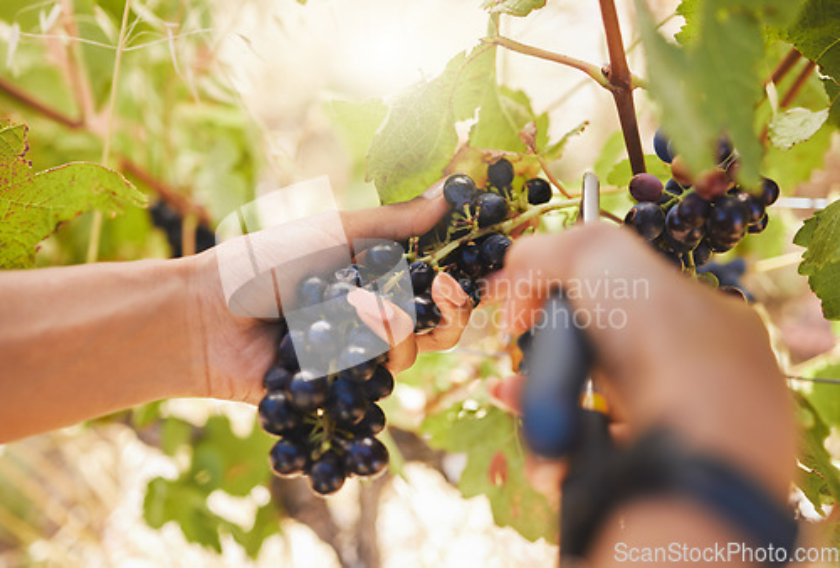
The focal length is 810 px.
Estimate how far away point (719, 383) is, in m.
0.280
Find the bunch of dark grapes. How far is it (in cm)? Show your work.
Pixel: (353, 353)
Endpoints: (273, 468), (508, 162)
Size in the image = √((508 - 273)² + (468 - 162)²) = 386 px
Real size ≈ 19.5 cm
Depth = focal length × real size / size in the image = 810 × 19.5 / 386 = 40.9 cm
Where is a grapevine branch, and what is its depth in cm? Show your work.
Pixel: (553, 57)
Endpoints: (488, 37), (609, 81)
Size in the image = √((609 - 488)² + (81 - 37)²) = 129 px
Real size ≈ 6.1 cm
Depth = focal length × real size / size in the image = 810 × 6.1 / 129 = 38.3 cm
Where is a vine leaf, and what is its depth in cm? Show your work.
Pixel: (427, 126)
Endpoints: (378, 192), (488, 44)
Size in the image = √((488 - 378)² + (192 - 44)²) = 184 px
Real size ≈ 10.0 cm
Depth = focal length × real size / size in the image = 810 × 10.0 / 184 = 44.0 cm
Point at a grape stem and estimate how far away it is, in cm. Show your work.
Pixel: (498, 229)
Endpoints: (419, 259), (578, 199)
Size in the image = √((578 - 419)² + (259 - 199)²) = 170 px
Real size ≈ 8.4 cm
Depth = focal length × real size / size in the image = 810 × 8.4 / 170 = 40.0 cm
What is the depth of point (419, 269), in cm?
39.6
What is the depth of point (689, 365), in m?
0.280
